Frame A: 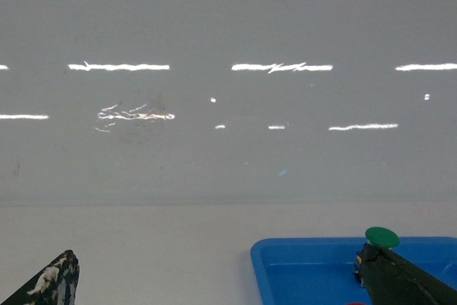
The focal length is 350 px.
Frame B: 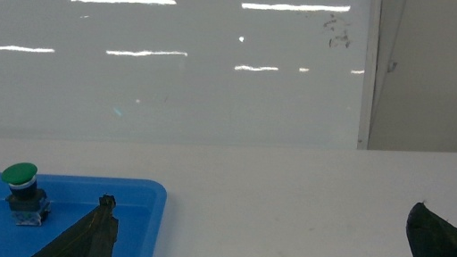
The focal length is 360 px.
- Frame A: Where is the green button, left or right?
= right
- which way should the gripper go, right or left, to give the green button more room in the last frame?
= right
